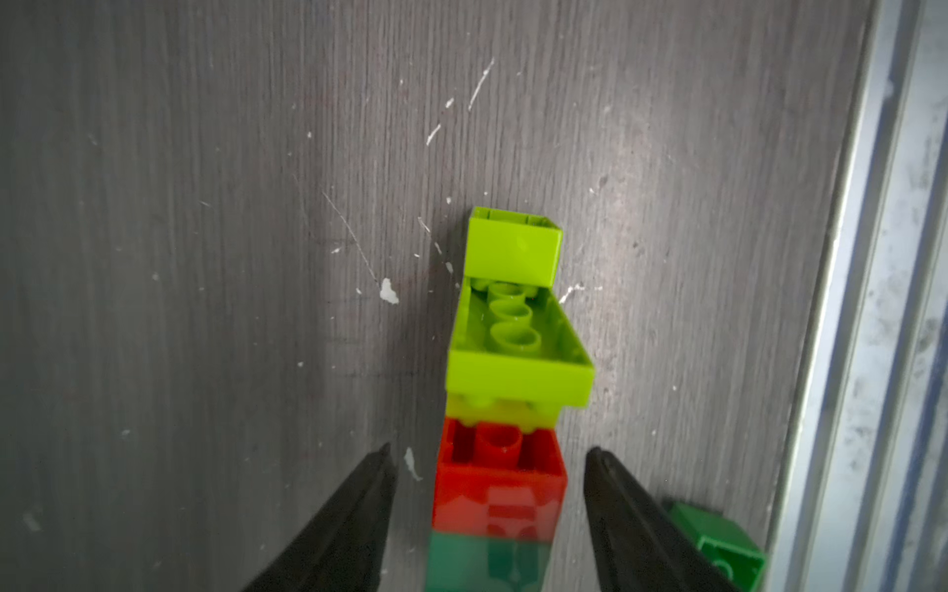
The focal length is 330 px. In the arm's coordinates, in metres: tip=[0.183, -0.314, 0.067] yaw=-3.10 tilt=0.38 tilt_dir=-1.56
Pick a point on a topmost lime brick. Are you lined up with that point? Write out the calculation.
Topmost lime brick: at (515, 241)
Going straight down, the gripper lands at: (482, 472)
Error right in the picture ≈ 0.011 m
Error up in the picture ≈ 0.063 m
Picture right, in the arm's axes = (cos(yaw), sin(yaw)) = (cos(-3.10), sin(-3.10)) = (-0.999, -0.042)
Picture up, in the arm's axes = (-sin(yaw), cos(yaw)) = (0.042, -0.999)
Move = error right * picture right + error up * picture up = 0.011 * (-0.999, -0.042) + 0.063 * (0.042, -0.999) = (-0.008, -0.063) m
New position = tip + move = (0.183, -0.314) + (-0.008, -0.063) = (0.175, -0.377) m
Distance to move = sqrt((-0.008)^2 + (-0.063)^2) = 0.064 m
Lined up (within 0.02 m)? 0.064 >= 0.02, so no
